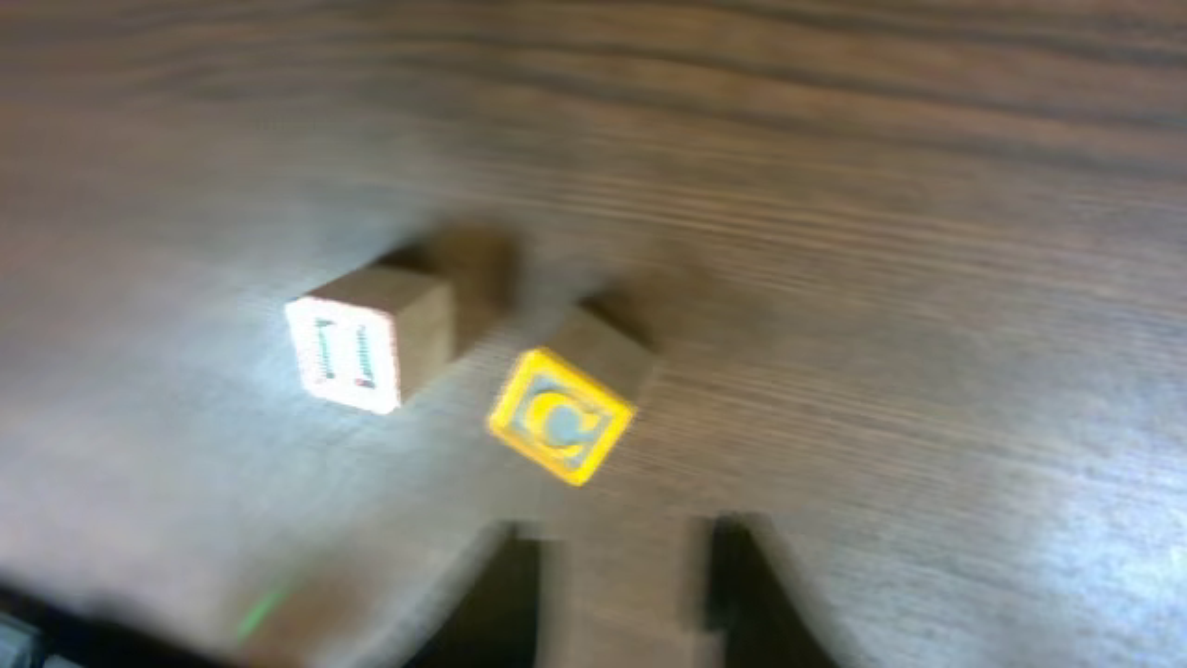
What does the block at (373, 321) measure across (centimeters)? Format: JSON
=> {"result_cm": 4.5}
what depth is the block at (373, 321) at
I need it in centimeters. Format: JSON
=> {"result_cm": 15.9}
